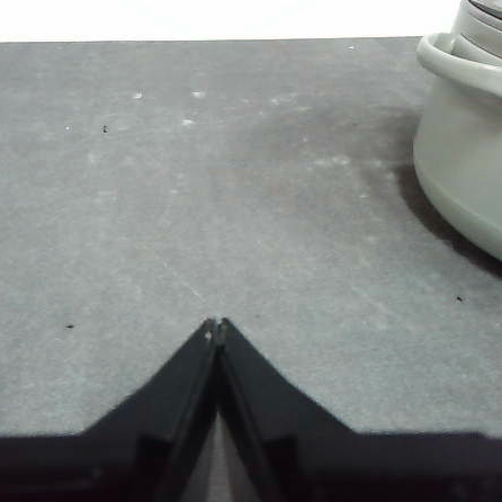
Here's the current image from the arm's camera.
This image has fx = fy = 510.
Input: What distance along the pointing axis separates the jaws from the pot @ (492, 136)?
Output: 0.16 m.
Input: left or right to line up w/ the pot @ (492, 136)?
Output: Right.
